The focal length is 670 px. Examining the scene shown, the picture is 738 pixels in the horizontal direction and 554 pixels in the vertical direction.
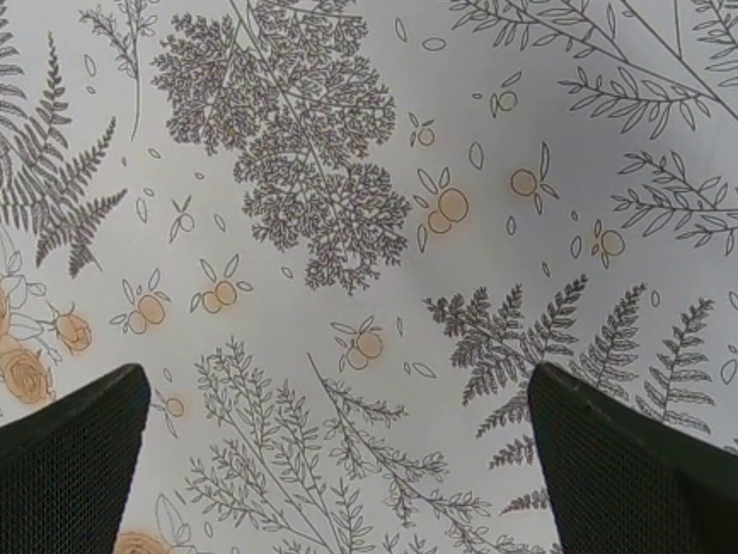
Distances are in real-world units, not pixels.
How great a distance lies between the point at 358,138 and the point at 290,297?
0.212 feet

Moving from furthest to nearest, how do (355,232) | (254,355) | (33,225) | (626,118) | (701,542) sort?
(33,225) > (254,355) > (355,232) > (626,118) > (701,542)

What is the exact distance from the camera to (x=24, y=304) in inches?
11.58

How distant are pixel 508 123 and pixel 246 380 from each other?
0.458 feet

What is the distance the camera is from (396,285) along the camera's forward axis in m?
0.240

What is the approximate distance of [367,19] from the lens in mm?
224

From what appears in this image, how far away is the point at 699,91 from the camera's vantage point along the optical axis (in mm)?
200

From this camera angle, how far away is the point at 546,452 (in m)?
0.140

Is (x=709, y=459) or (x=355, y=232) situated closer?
(x=709, y=459)

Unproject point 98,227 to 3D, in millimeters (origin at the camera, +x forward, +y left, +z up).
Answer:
(274, 113, 20)

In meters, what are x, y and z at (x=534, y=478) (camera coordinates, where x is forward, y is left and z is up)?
(0.238, -0.059, -0.072)

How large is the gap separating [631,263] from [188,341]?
17.0 centimetres

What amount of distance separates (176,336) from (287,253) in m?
0.063

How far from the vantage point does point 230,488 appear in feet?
0.918

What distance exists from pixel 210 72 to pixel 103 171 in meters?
0.063

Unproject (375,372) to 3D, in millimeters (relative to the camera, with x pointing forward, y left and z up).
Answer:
(249, -2, -36)

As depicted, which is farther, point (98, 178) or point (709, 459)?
point (98, 178)

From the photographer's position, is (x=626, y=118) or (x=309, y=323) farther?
(x=309, y=323)

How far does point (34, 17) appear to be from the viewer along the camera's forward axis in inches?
10.35

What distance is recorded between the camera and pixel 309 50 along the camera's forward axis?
23.2 cm

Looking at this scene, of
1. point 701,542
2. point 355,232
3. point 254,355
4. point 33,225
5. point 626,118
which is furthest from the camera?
point 33,225

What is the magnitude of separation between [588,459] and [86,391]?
0.091 m

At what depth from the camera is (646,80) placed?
20.4 cm
